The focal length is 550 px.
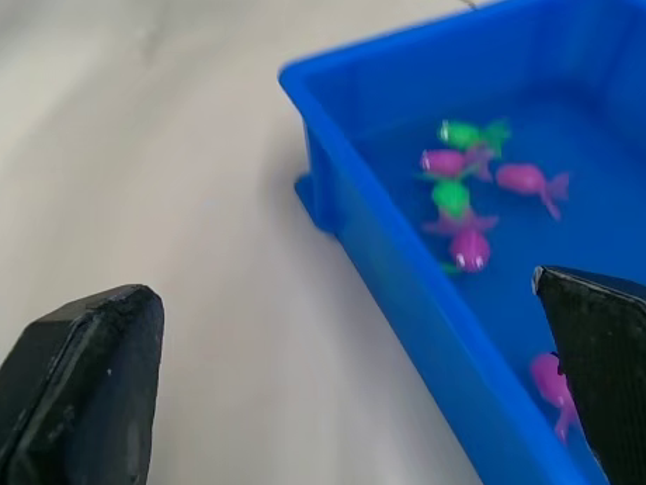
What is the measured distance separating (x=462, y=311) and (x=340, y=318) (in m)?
0.101

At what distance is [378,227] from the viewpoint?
209 mm

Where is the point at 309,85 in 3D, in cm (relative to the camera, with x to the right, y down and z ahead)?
(-0.7, -7.4, 26.4)

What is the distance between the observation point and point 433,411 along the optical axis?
241 millimetres

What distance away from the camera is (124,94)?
39.8 cm

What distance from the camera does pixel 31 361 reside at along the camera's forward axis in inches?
2.46

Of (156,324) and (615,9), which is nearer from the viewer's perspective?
(156,324)

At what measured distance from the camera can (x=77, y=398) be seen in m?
0.058

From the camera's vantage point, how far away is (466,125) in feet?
1.021

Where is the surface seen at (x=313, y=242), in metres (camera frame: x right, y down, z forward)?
(-0.005, 0.000, 0.302)

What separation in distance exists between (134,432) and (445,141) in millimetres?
263

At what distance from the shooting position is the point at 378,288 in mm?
260

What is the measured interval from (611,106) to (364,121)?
14.4 cm

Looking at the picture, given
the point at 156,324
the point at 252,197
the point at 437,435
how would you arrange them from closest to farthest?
the point at 156,324
the point at 437,435
the point at 252,197

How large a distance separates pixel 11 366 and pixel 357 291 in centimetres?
22.6

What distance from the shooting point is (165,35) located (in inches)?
17.33

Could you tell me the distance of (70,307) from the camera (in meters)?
0.081

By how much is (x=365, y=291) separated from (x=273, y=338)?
0.171 ft

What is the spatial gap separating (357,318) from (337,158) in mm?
86

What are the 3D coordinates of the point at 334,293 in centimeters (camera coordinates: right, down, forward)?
(0.6, 2.6, 28.4)

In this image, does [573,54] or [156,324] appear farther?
[573,54]

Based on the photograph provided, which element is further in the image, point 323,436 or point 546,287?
point 323,436

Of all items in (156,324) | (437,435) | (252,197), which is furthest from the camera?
(252,197)
